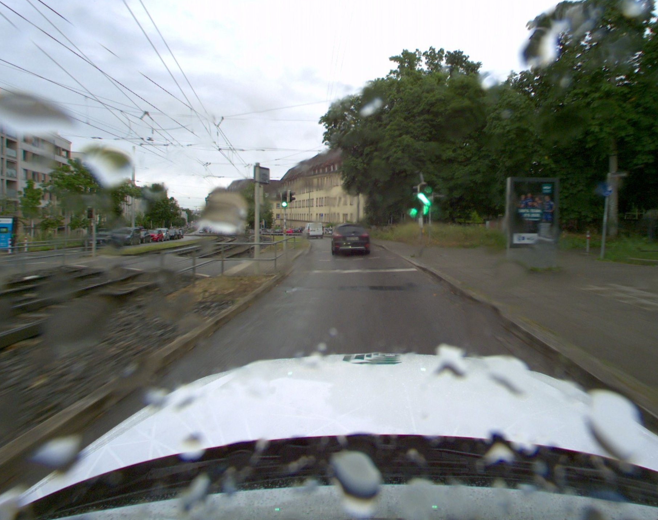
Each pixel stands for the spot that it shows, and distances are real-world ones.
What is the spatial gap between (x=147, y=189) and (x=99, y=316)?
57.0 metres

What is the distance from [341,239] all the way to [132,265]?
825 centimetres

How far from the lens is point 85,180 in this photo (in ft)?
110

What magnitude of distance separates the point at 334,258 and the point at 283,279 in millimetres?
5499

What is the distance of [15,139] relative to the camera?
2205 inches

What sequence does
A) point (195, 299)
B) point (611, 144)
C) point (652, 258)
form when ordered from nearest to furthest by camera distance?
point (195, 299) → point (652, 258) → point (611, 144)

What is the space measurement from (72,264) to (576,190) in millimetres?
26168

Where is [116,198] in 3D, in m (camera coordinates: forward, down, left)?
(35.41, -5.89, 19.76)

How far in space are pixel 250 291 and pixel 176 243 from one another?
25943 millimetres

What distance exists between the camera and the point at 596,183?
24411mm

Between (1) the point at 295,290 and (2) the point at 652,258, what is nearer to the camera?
(1) the point at 295,290

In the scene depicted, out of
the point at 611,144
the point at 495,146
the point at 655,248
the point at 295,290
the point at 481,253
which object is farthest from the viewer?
the point at 495,146

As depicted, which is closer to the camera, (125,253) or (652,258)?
(652,258)

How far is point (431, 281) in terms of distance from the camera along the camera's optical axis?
878cm

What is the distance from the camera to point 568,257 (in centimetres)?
1242

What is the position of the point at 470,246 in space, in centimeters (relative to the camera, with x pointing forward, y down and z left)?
(1788, -69, -750)

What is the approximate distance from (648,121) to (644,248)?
11116 millimetres

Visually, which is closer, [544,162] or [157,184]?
[544,162]

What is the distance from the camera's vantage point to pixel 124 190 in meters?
35.9

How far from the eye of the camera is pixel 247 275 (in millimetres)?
9997

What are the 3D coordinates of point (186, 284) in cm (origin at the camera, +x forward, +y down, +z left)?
(940, 55, 348)

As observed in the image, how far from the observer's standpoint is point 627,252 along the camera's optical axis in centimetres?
1115

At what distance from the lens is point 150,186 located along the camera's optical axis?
188ft
